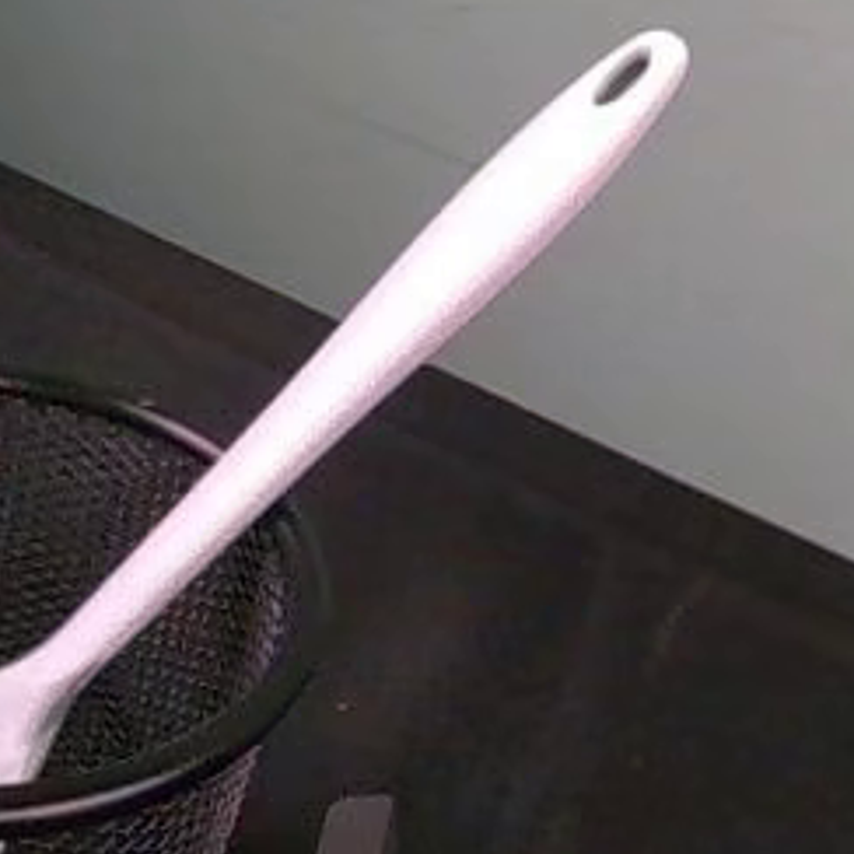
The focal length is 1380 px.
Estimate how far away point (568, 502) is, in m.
0.404
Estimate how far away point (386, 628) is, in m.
0.344
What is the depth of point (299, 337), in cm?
43.4
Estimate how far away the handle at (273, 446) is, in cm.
19.7
